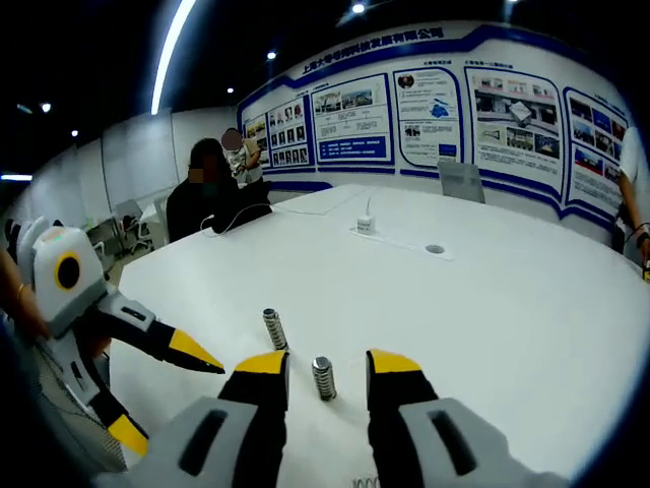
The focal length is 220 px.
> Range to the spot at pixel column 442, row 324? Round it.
~0.23 m.
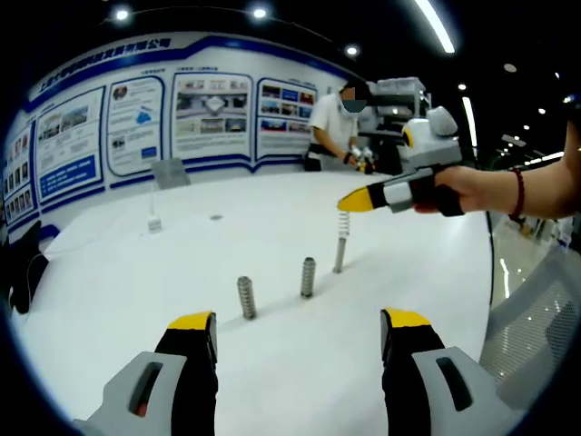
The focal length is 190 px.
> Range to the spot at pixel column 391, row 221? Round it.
~0.51 m.
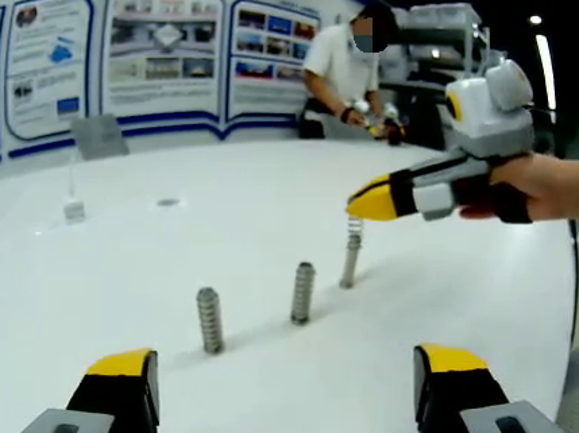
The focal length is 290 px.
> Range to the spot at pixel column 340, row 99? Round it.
~1.44 m.
